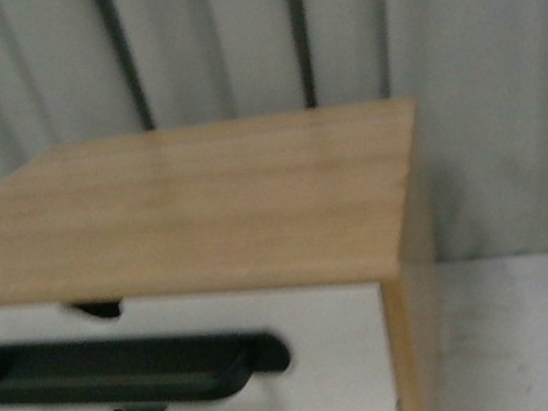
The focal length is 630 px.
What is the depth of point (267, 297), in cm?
31.8
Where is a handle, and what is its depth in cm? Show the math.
Location: (151, 374)
Edge pixels: (127, 339), (129, 405)
Apparent size = √((129 − 127)² + (405 − 339)²) = 66 px
True size ≈ 3.7 cm
Distance = focal length × true size ÷ apparent size = 630 × 3.7 ÷ 66 = 35.3 cm
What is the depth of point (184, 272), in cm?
32.7
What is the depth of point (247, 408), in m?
0.367
